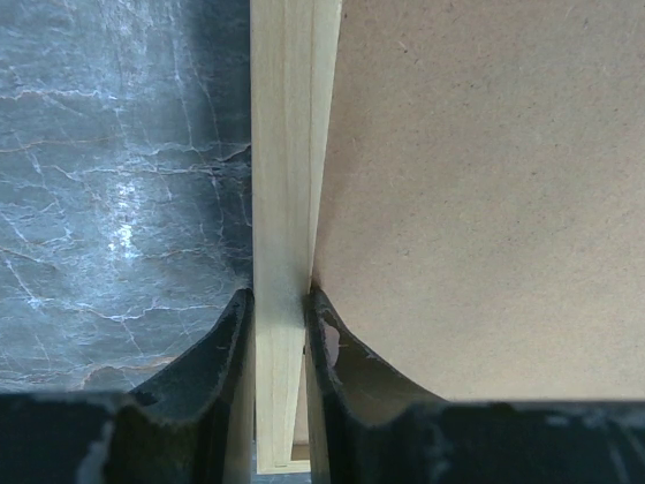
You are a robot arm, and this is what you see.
Question: What's the depth to the spot at pixel (575, 373)? In mm, please. No need to be exact. Leave out the unit.
Answer: 207

Question: For the log: distance between the spot at pixel (263, 372) and the spot at pixel (575, 373)? In mm, please. No need to be exact. Leave out the unit.
Answer: 127

Question: Measure the spot at pixel (634, 307) to the spot at pixel (157, 141), straight line. In mm, please. No need to be exact. Leave out the unit.
Answer: 164

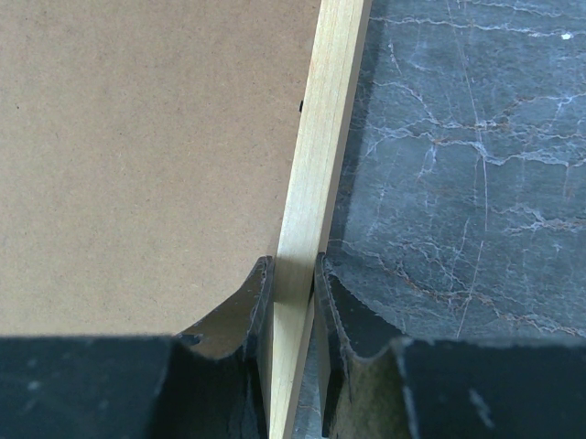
Question: What's the depth to the spot at pixel (58, 109)? In mm, please. No need to be exact. Leave out the unit.
Answer: 185

Question: For the log: distance between the spot at pixel (575, 172) and the spot at pixel (230, 21)? In mm, please. No need to be exact. Leave out the unit.
Answer: 139

Question: Measure the spot at pixel (174, 192) to the spot at pixel (335, 23), straight line. In mm, please. No need to be exact. Leave out the unit.
Answer: 92

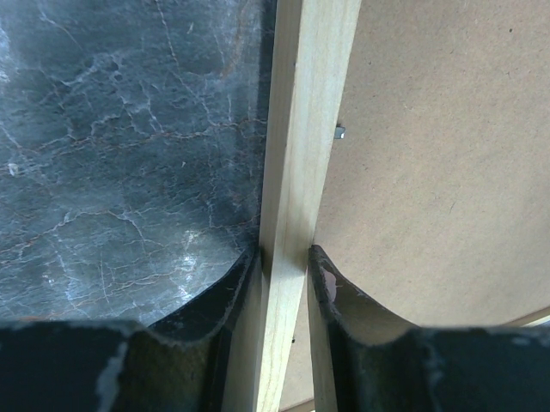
Question: What's the depth to the spot at pixel (448, 289)? In mm, please. No need to be exact. Leave out the unit.
Answer: 233

Question: For the log: distance between the spot at pixel (413, 316) and the spot at pixel (448, 289)? In mm, please. No need to be exact. Leave out the unit.
Answer: 28

Question: Measure the spot at pixel (326, 340) to the spot at pixel (448, 141), straight line. In mm, please. No need to be exact. Leave out the unit.
Answer: 107

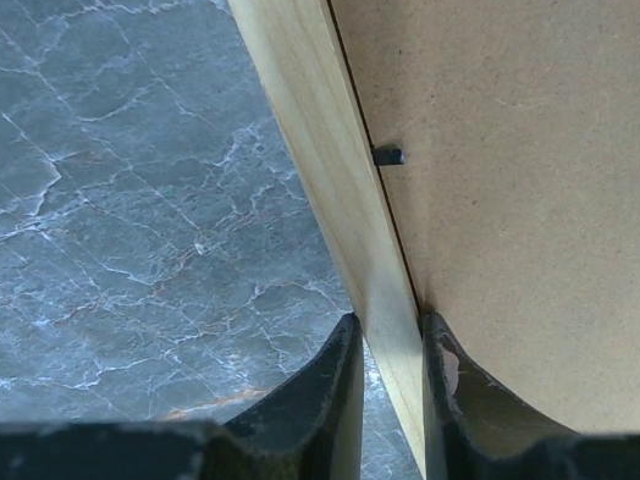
Question: What's the depth to the spot at pixel (364, 226)? In mm, please. No need to be exact. Leave out the unit.
Answer: 123

Question: For the log: distance between the spot at pixel (0, 97) and the spot at pixel (364, 226)? In mm, please. No need to be exact. Leave out the unit.
Answer: 84

Question: Measure the spot at pixel (181, 233) to the spot at pixel (270, 329), straight line. In mm, please. No need to be exact. Leave out the unit.
Answer: 42

